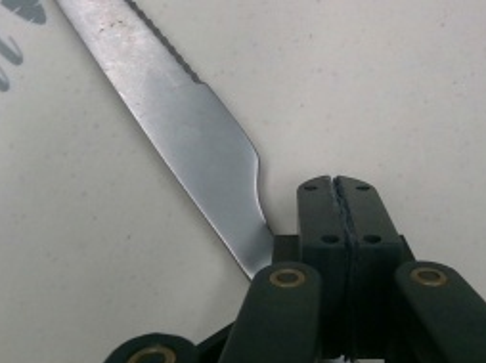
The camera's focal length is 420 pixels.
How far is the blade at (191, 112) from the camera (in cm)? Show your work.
True size ≈ 2.1 cm
Opposite edges: (152, 141), (216, 95)
Size in pixels = √((216 - 152)² + (141 - 95)²) = 79 px
Depth = focal length × true size / size in pixels = 420 × 2.1 / 79 = 11.2 cm
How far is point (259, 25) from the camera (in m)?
0.114
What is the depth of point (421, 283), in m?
0.074
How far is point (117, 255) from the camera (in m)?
0.103
